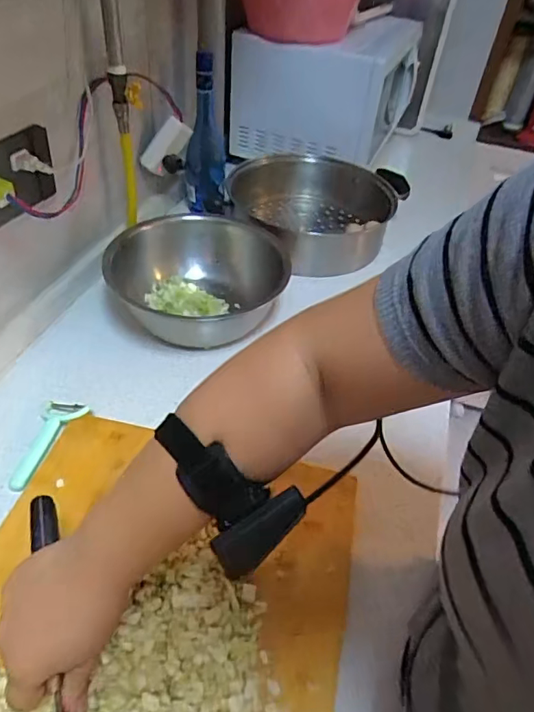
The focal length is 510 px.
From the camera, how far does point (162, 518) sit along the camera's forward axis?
1.159 feet

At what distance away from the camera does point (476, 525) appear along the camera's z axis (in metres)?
0.26

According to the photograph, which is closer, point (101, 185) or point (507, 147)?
point (101, 185)

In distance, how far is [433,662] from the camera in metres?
0.37

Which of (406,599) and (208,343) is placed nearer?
(406,599)

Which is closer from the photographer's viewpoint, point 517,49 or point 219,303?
point 219,303

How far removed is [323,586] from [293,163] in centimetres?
86.6

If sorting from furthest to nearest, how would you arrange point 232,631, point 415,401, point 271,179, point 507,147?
point 507,147
point 271,179
point 232,631
point 415,401

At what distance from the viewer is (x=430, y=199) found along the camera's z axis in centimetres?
160.3

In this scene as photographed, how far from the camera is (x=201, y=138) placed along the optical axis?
41.64 inches

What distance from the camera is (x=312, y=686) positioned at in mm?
439

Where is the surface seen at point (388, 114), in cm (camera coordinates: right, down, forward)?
(32.0, -63.6, 133.1)

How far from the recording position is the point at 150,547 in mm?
350

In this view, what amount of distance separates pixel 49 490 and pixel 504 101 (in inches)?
63.09

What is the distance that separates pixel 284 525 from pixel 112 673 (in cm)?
19.8

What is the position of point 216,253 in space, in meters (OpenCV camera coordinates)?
(-0.087, -0.177, 0.875)

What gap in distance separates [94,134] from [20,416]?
44.7 centimetres

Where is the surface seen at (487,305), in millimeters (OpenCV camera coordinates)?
(104, -24, 238)

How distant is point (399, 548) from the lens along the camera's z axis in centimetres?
57.2

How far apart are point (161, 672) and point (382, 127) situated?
4.412 feet

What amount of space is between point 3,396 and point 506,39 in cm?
149.9

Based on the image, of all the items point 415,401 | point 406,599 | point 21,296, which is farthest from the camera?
point 21,296

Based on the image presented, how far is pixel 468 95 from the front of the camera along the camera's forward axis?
142.5 cm
